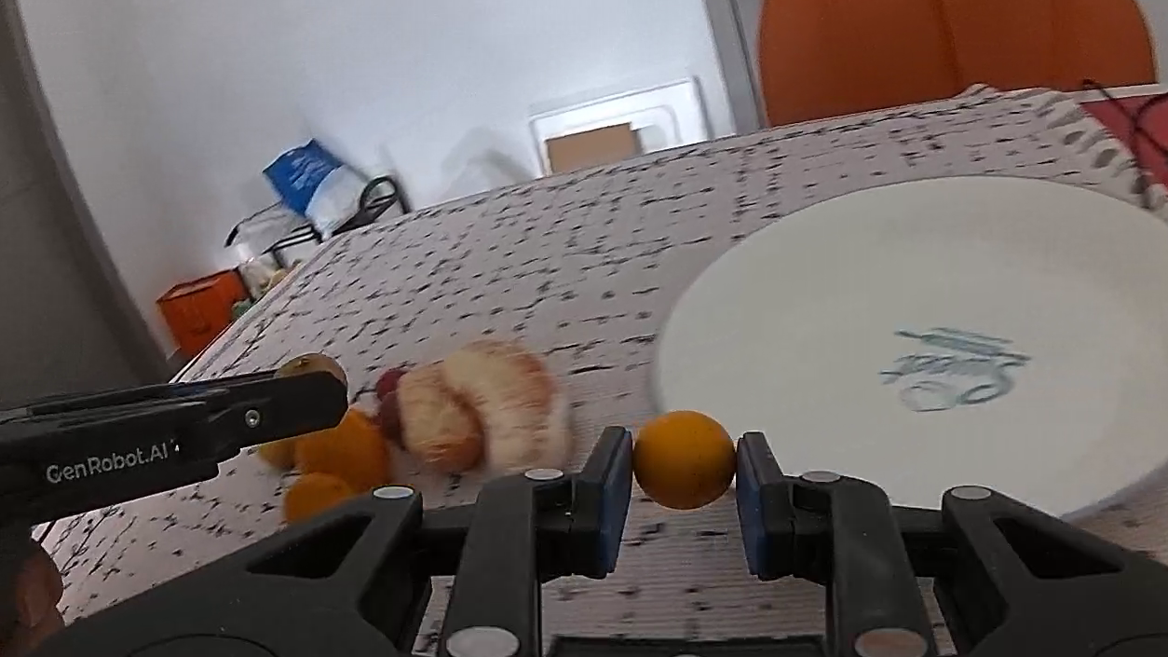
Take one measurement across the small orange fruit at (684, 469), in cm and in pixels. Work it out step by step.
True size ≈ 2.0 cm
Edge pixels: (684, 411), (684, 509)
Size in pixels = 509 - 411 = 98 px
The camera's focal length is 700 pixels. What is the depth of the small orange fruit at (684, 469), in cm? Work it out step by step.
Distance = focal length * true size / size in pixels = 700 * 2.0 / 98 = 14.3 cm
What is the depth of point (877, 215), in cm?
31.0
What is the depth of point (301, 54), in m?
1.799
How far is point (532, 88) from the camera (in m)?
1.814
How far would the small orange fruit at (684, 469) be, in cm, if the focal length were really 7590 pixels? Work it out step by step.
Distance = focal length * true size / size in pixels = 7590 * 2.0 / 98 = 154.9 cm
